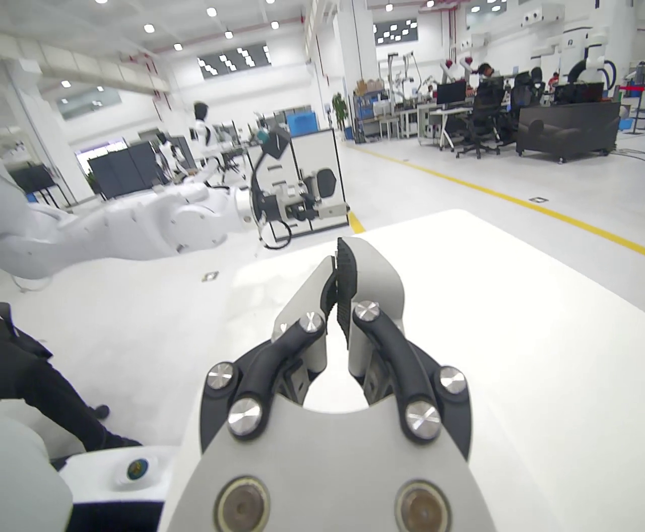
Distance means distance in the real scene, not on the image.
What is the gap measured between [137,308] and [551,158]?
5294 millimetres

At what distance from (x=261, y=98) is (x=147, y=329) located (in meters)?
6.305

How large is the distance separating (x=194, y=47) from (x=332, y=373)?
8129mm

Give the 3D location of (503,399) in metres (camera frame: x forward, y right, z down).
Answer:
(0.230, 0.177, 0.147)

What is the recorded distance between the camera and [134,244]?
1.248 ft

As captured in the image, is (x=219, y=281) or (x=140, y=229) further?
(x=219, y=281)

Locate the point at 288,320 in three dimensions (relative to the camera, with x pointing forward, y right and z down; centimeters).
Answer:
(8.9, -1.4, 2.5)

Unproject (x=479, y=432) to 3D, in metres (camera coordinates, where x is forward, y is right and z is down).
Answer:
(0.211, 0.141, 0.166)

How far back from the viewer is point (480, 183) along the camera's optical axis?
2894 millimetres

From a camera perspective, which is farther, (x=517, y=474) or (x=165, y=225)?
(x=165, y=225)

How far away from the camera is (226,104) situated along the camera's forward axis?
6012 millimetres

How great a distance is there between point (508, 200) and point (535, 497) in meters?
2.774

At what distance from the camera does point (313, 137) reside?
240.7 cm

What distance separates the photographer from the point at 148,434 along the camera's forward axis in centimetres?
105.9

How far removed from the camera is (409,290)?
40.6cm

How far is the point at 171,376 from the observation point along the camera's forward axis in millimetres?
1346

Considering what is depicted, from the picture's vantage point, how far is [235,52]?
572.6 centimetres

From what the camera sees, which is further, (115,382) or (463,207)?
(463,207)

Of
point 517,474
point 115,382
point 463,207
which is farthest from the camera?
point 463,207

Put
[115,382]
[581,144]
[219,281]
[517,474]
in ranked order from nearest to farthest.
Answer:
[517,474] < [115,382] < [219,281] < [581,144]

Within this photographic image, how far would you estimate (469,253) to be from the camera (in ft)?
1.510

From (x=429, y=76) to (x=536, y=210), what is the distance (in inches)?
220.97

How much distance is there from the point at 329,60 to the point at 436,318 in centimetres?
744.1
